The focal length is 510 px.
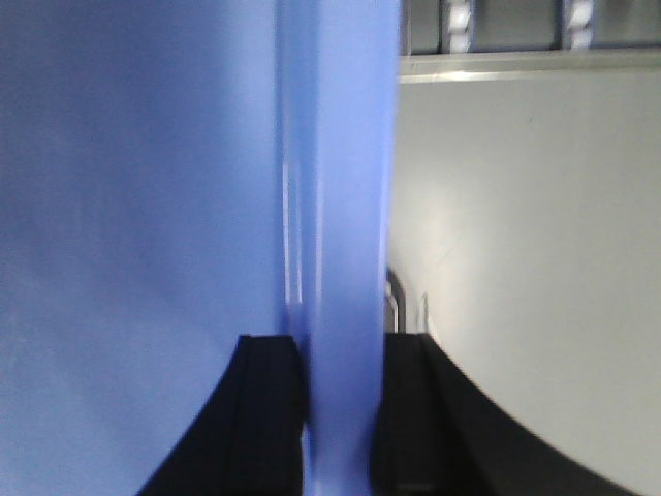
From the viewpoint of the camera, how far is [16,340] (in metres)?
0.17

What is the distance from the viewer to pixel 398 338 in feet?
0.34

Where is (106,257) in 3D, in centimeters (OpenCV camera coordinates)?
(-7.2, 0.9, 16.7)

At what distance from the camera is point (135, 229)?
165mm

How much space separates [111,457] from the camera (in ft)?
0.59

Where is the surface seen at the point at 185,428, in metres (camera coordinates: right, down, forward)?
(-0.050, 0.068, 0.177)

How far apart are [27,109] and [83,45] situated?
1.07 inches

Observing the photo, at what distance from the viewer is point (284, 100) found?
0.522 feet

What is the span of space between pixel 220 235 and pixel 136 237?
0.089 feet

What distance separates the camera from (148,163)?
160mm

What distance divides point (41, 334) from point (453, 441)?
151 mm

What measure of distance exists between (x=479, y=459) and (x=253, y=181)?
4.55 inches

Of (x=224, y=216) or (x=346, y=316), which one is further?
(x=224, y=216)

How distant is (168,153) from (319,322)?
0.293 ft

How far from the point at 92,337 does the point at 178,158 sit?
68mm

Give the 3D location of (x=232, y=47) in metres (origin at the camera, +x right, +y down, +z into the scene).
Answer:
(-0.029, -0.054, 0.152)

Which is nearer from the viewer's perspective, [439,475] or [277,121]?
[439,475]

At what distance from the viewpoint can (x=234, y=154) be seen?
6.24 inches

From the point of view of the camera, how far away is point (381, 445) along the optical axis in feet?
0.28

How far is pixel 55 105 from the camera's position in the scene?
0.521ft
